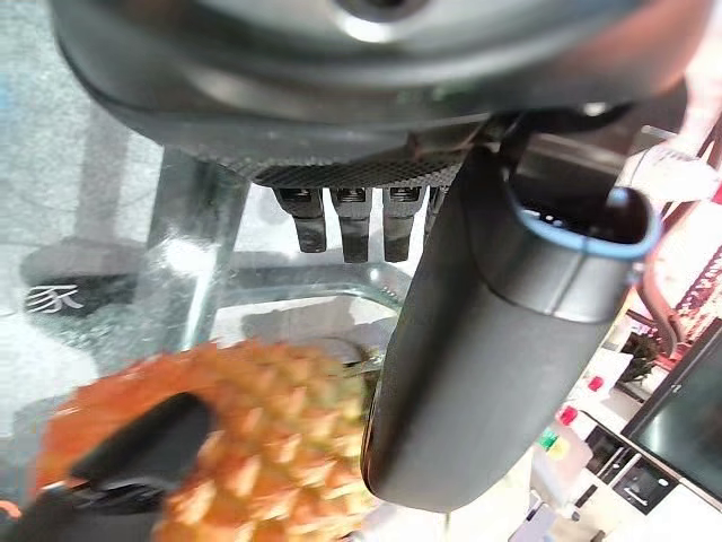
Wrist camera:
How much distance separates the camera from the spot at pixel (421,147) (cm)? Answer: 6.1 centimeters
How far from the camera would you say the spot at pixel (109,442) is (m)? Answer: 0.099 meters
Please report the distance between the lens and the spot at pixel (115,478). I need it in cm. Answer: 9.3 centimeters
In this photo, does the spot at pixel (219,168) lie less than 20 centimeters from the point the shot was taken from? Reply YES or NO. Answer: NO
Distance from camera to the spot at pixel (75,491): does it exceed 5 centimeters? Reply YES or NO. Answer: YES
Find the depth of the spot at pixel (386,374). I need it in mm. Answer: 80 millimeters
